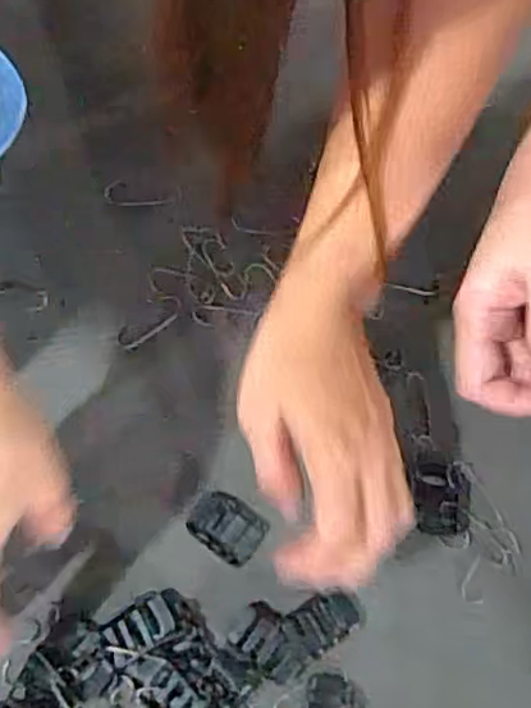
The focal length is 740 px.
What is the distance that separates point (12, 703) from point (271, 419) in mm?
200

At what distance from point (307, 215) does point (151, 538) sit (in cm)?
19.3

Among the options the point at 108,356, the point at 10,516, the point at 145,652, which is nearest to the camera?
the point at 10,516

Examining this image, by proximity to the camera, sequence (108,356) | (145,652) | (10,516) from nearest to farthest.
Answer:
(10,516), (145,652), (108,356)

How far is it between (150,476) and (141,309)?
0.316 feet

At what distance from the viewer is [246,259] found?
0.431 meters

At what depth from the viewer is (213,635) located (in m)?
0.392

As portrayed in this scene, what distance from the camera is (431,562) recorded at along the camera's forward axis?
41.3cm

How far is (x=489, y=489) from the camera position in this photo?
16.50 inches

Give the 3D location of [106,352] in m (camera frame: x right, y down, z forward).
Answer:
(-0.092, -0.002, 0.426)

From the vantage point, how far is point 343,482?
0.340 meters

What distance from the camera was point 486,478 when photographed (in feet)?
1.377

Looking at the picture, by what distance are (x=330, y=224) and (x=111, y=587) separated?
22.3 centimetres

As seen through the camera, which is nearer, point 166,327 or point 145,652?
point 145,652

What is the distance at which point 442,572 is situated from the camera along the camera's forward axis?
1.354 feet

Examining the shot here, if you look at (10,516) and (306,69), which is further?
(306,69)

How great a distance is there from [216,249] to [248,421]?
127 mm

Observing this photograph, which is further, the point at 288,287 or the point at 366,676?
the point at 366,676

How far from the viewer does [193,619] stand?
15.48 inches

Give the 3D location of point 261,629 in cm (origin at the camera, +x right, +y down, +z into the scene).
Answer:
(-0.3, 14.2, 39.7)

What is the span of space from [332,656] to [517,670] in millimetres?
98

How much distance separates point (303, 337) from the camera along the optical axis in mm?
338

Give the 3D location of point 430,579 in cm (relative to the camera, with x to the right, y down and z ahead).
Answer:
(8.8, 12.0, 41.1)
